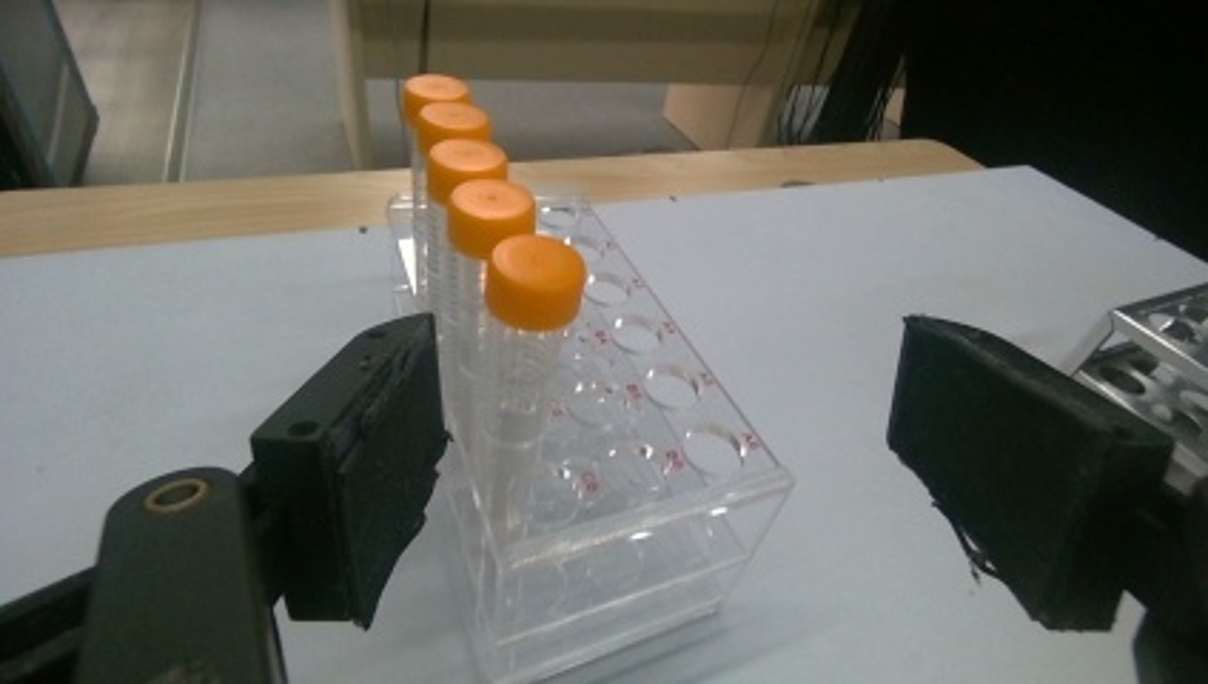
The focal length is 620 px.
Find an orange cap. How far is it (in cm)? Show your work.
Location: (534, 266)
Edges: (485, 282), (585, 282)
Apparent span = 585 - 485 = 100 px
Real span ≈ 2.1 cm
Depth = focal length × real span / apparent span = 620 × 2.1 / 100 = 13.0 cm
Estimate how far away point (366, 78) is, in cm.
137.9
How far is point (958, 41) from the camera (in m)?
1.26
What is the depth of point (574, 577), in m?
0.17
